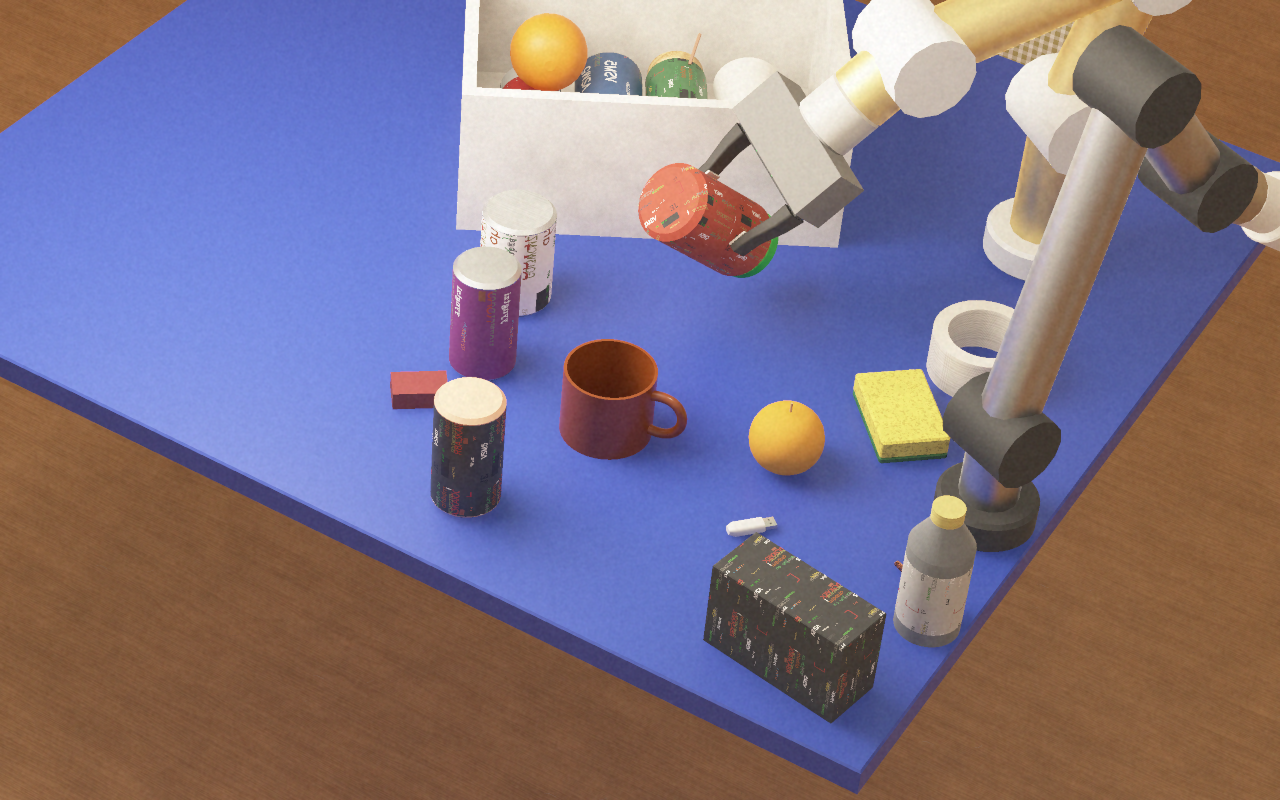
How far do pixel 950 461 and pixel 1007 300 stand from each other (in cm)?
26.8

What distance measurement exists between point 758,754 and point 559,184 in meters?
0.870

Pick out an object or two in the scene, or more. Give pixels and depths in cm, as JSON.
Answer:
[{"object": "bottle", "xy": [935, 576], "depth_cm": 260.9}]

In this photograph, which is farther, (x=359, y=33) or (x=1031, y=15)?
(x=359, y=33)

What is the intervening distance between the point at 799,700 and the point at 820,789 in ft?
3.176

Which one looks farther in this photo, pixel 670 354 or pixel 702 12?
pixel 702 12

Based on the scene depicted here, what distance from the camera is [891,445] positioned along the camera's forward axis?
111.67 inches

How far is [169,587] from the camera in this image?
3.716 metres

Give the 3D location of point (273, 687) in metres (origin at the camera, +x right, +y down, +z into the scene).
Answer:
(-0.446, 0.349, 3.600)

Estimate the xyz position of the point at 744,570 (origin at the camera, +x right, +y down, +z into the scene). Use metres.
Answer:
(0.091, 0.149, 2.588)

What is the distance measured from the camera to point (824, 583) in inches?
101.68

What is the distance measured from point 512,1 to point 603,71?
0.139 meters

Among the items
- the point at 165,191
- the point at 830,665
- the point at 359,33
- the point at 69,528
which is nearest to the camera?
the point at 830,665

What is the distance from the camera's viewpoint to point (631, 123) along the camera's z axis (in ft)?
9.831

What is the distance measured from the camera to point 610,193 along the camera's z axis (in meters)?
3.053

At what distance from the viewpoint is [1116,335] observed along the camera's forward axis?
3029mm

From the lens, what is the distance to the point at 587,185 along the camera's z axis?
3046 millimetres

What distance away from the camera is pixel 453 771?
3.519m
